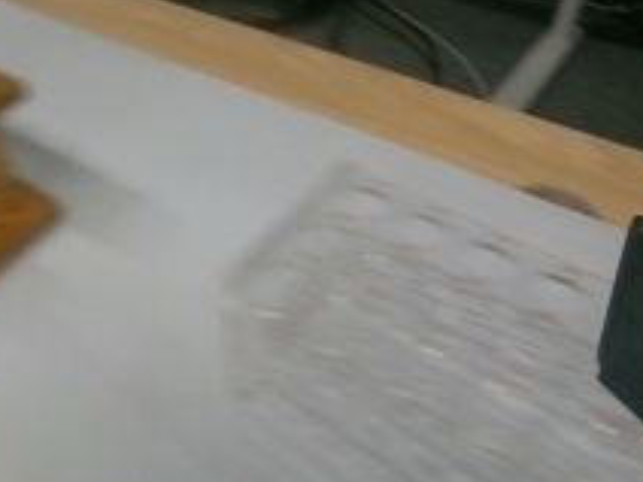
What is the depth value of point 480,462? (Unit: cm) Its depth is about 25.7 centimetres.
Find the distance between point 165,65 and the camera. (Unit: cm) That's 43.6 centimetres.
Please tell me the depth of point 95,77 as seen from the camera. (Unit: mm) I'd say 420 millimetres.
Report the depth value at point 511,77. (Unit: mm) Around 1532 millimetres.
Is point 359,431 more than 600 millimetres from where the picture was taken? No
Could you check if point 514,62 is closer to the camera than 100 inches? Yes
